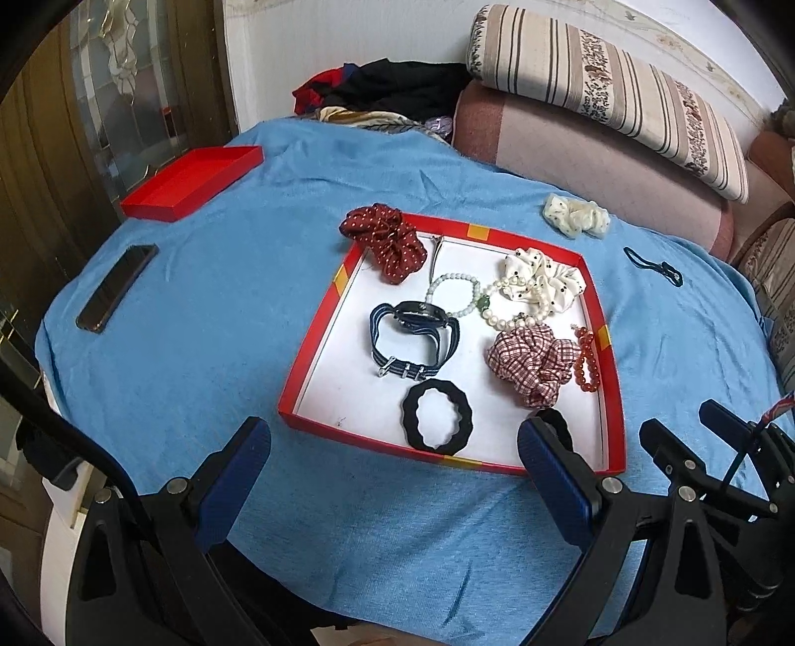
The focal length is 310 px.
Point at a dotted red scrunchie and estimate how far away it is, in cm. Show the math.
Pixel: (384, 238)
Edges: (357, 208), (417, 271)
Apparent span = √((417 - 357)² + (271 - 208)²) = 87 px
Actual span ≈ 8.9 cm
Distance from the camera = focal length · actual span / apparent span = 310 · 8.9 / 87 = 31.7 cm
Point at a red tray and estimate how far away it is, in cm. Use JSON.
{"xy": [318, 328], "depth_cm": 24.7}
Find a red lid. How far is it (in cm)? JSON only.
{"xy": [192, 180], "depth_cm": 47.1}
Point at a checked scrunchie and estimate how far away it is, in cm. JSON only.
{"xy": [532, 361], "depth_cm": 21.7}
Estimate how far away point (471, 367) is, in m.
0.24
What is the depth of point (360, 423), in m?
0.21
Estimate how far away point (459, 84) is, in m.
0.56
